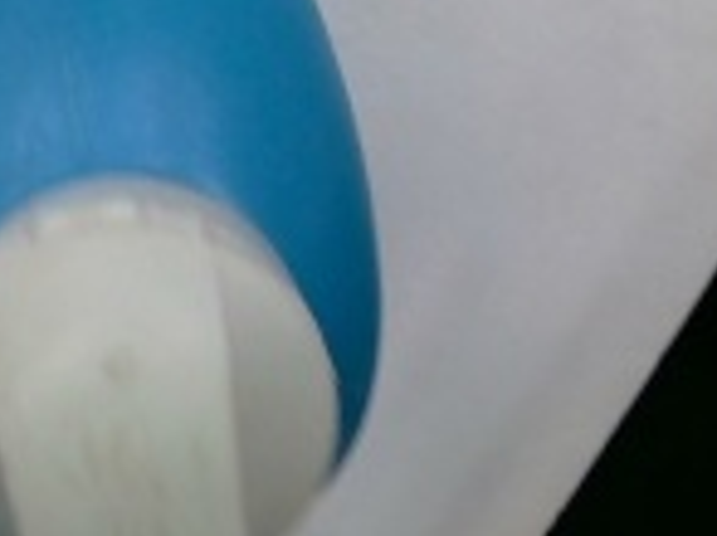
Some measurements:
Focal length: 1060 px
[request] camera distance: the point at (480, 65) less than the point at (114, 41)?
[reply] No.
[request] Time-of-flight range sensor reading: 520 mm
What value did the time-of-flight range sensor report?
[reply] 520 mm
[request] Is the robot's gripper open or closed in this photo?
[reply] It's not possible to tell, because no gripper can be clearly made out in the photo.
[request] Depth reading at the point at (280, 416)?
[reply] Roughly 74 mm from the viewpoint.
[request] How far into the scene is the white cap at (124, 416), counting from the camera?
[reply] Roughly 71 mm from the viewpoint.
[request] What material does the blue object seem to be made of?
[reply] It seems to be made of smooth plastic.
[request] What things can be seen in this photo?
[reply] A blue object with a rounded off-white part, a pale greyish-white surface, and a black area in the lower right corner.
